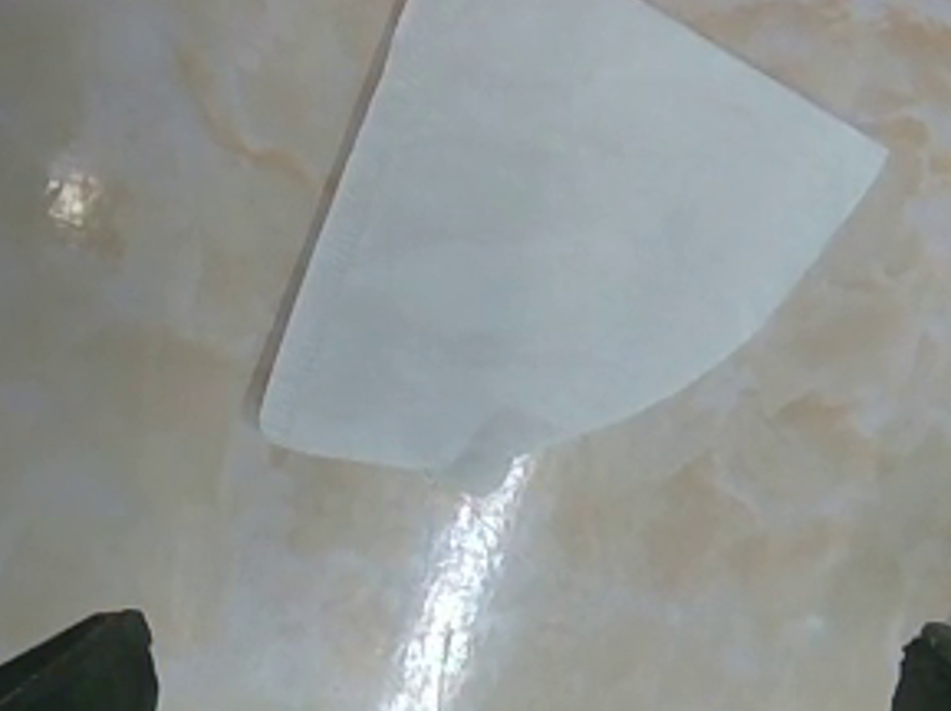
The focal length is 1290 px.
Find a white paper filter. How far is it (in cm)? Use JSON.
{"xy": [580, 202], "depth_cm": 27.7}
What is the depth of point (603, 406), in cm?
29.0
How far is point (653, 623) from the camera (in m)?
0.31
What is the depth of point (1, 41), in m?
0.23
